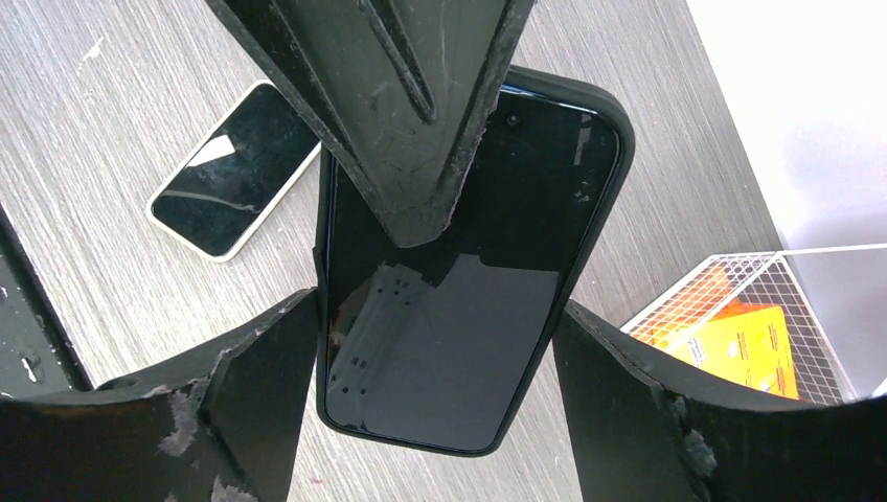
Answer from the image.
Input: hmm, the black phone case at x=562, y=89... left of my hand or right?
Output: right
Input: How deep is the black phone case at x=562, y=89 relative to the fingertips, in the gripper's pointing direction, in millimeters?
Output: 13
